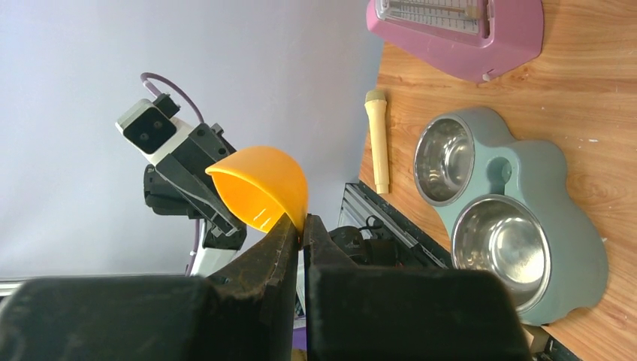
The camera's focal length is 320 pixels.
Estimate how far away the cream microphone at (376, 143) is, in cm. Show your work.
Physical size ~ 23.2 cm
Edge pixels: (375, 89), (378, 193)
Apparent size = sqrt((378 - 375)**2 + (193 - 89)**2) = 104 px
Distance from the camera = focal length * physical size / apparent size = 320 * 23.2 / 104 = 71.4 cm
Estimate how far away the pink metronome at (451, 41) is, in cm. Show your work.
Physical size ~ 18.1 cm
Edge pixels: (387, 41), (541, 41)
Apparent size = 541 - 387 = 154 px
Distance from the camera = focal length * physical size / apparent size = 320 * 18.1 / 154 = 37.6 cm
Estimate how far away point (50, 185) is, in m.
0.729
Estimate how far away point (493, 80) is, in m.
0.447
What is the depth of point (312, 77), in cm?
79.8
